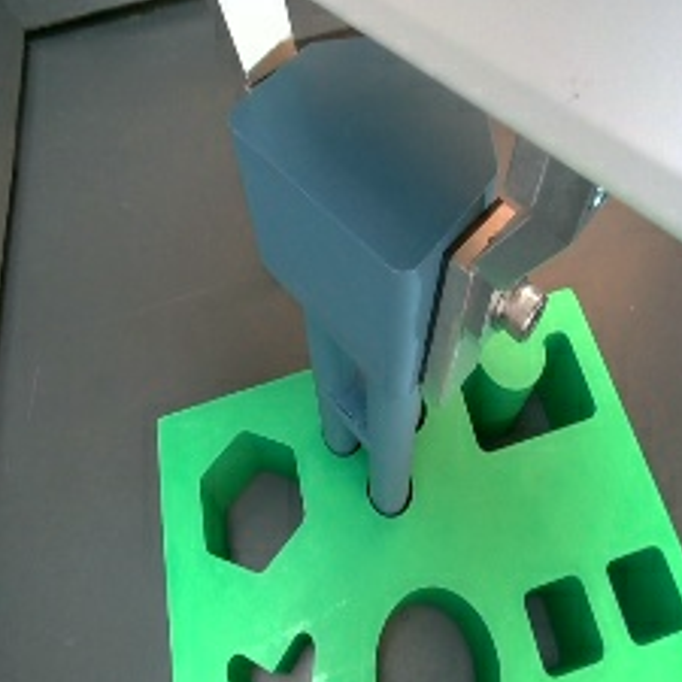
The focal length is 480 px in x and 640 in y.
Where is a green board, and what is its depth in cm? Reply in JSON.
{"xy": [568, 522], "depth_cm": 21.7}
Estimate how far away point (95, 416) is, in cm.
30.7
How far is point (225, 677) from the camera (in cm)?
20.5
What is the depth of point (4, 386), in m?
0.319
